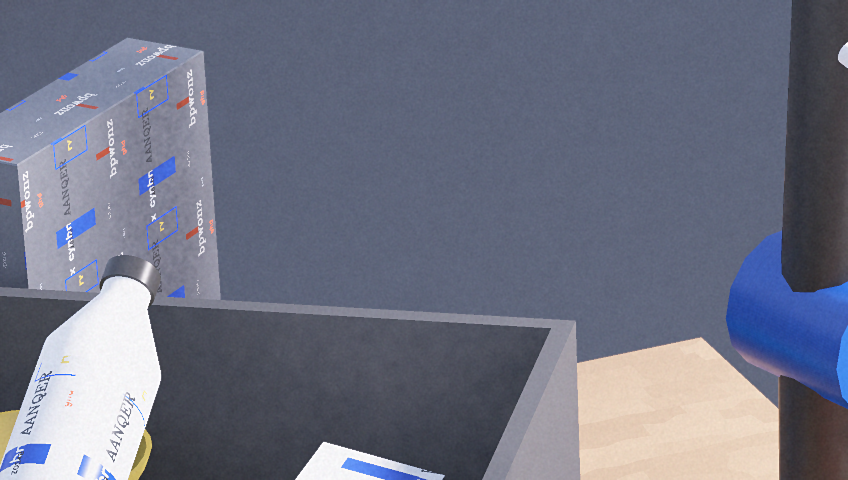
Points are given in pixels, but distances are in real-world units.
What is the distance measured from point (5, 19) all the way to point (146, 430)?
2.839 meters

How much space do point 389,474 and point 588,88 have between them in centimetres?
261.9

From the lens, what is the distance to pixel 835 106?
7.138 feet

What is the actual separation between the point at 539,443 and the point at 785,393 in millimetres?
258

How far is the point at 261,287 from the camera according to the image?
4.219 meters

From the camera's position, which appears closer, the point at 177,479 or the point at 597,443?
the point at 177,479

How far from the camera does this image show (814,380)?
222.4 cm

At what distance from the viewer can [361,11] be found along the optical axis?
496.7cm

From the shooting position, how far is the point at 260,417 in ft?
7.174

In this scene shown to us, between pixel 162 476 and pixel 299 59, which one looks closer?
pixel 162 476

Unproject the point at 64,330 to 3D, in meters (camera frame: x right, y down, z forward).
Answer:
(-0.185, 0.047, 2.041)

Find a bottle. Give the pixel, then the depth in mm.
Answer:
[91,385], 2014 mm

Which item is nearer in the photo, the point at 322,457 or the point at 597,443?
the point at 322,457

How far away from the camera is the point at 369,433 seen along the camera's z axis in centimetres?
217.5

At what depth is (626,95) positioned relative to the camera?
4.673 meters

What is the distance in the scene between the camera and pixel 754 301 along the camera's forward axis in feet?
7.370

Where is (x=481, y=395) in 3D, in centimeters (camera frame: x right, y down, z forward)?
(3.1, 8.4, 215.0)

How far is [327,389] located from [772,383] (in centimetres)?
183.2
